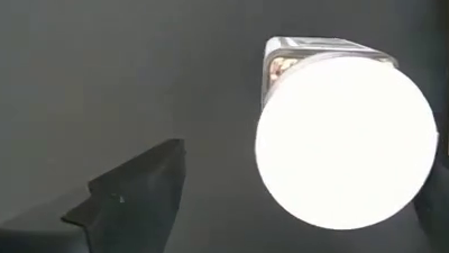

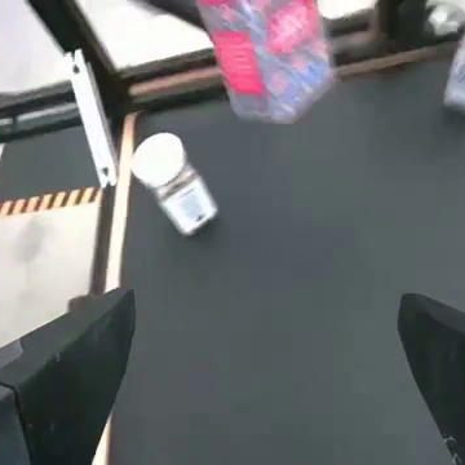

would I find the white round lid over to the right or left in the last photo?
Left.
